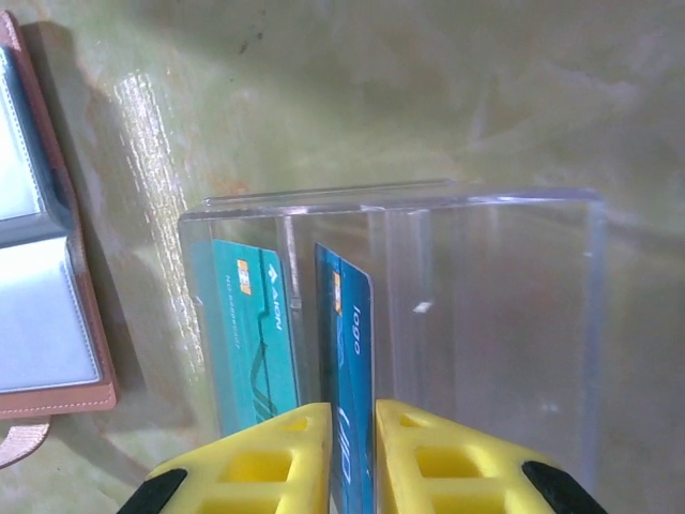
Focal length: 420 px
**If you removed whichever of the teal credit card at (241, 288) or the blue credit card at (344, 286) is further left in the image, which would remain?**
The blue credit card.

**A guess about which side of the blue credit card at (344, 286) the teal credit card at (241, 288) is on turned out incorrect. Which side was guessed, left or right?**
Right.

